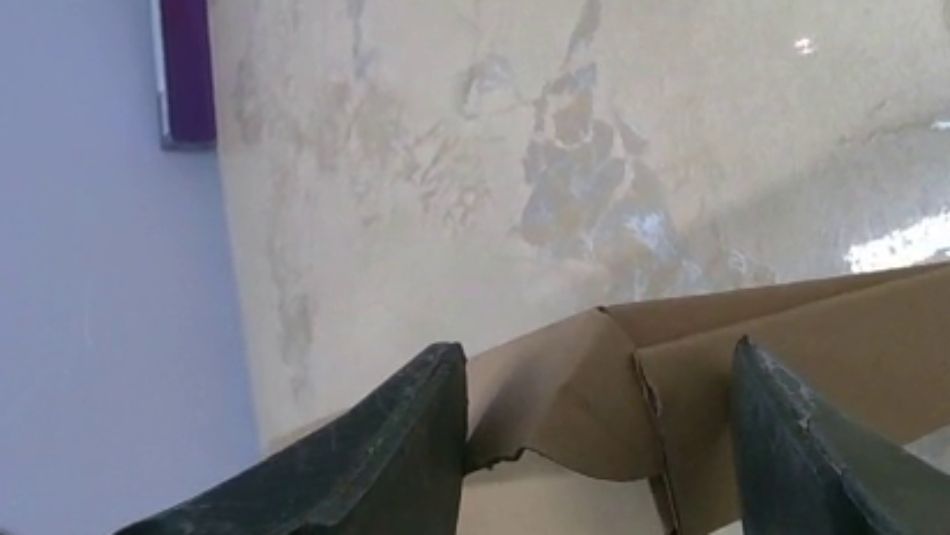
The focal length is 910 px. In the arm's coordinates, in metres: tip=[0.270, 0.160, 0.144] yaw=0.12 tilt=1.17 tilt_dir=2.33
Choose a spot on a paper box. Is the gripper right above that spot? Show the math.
Paper box: at (602, 448)
Where the gripper would land: (600, 365)
Gap right in the picture ≈ 0.007 m
Gap up in the picture ≈ -0.012 m
Picture right, in the arm's axes = (cos(yaw), sin(yaw)) = (cos(0.12), sin(0.12)) = (0.993, 0.120)
Picture up, in the arm's axes = (-sin(yaw), cos(yaw)) = (-0.120, 0.993)
Move = gap right * picture right + gap up * picture up = 0.007 * (0.993, 0.120) + (-0.012) * (-0.120, 0.993) = (0.008, -0.011) m
Goal = tip + move = (0.270, 0.160) + (0.008, -0.011) = (0.278, 0.149) m
Length of the move = sqrt(0.008^2 + (-0.011)^2) = 0.014 m
Lined up (within 0.02 m)? 0.014 < 0.02, so yes
